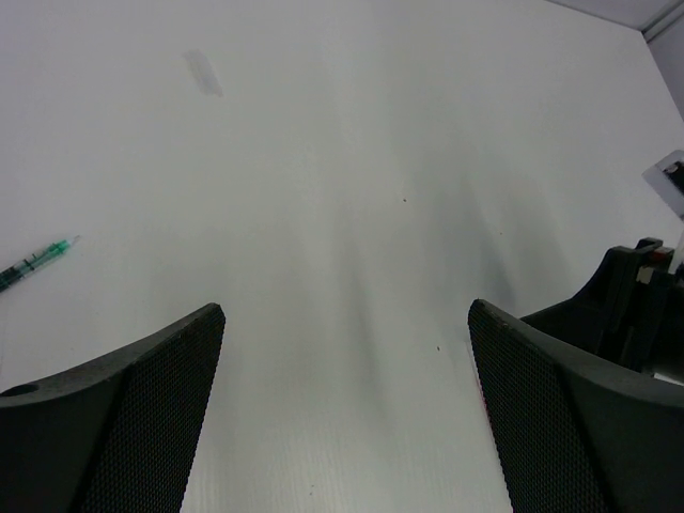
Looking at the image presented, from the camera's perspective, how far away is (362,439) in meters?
0.30

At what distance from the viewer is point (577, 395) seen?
0.256ft

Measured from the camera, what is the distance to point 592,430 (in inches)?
2.88

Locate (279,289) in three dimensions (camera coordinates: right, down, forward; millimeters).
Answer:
(-51, 23, 315)

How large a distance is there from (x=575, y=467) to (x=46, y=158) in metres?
0.34

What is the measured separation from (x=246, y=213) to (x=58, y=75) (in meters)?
0.17

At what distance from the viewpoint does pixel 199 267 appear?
0.30 m

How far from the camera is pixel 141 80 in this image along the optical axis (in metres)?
0.33

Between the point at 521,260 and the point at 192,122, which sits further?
the point at 521,260

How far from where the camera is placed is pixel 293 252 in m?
0.33

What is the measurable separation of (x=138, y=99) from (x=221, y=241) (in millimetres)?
132

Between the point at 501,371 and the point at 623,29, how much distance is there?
84.3 cm

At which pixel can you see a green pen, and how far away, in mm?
(31, 262), 257 mm

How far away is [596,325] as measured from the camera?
0.26m

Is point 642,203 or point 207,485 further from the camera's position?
point 642,203

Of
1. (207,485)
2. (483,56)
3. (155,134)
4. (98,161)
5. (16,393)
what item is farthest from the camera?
(483,56)

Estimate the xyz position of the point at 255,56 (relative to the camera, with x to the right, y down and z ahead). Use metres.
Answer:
(-0.085, -0.186, 0.384)

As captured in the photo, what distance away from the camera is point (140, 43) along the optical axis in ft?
1.13
